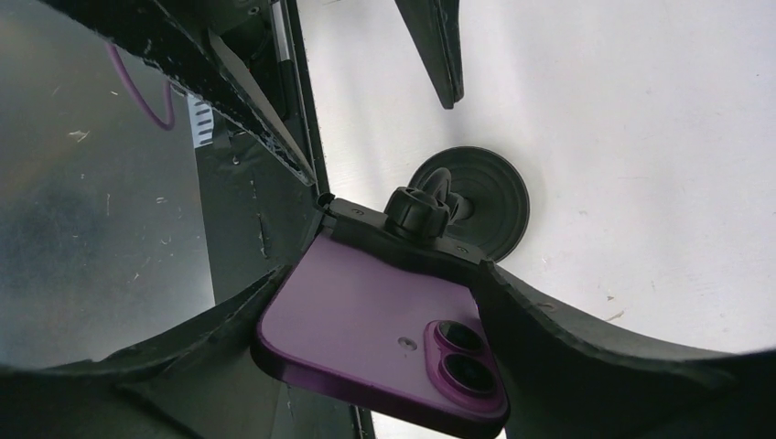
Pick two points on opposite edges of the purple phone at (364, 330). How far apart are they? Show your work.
Actual span ≈ 6.5 cm
Edge pixels: (273, 298), (500, 379)
Apparent span = √((500 − 273)² + (379 − 298)²) = 241 px
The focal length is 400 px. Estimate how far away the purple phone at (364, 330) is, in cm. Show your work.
Distance from the camera = focal length × actual span / apparent span = 400 × 6.5 / 241 = 10.8 cm
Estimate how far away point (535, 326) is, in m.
0.10
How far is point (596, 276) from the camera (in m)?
0.34
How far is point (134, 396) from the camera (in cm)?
4.1
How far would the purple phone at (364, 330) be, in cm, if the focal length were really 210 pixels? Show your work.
Distance from the camera = focal length × actual span / apparent span = 210 × 6.5 / 241 = 5.7 cm
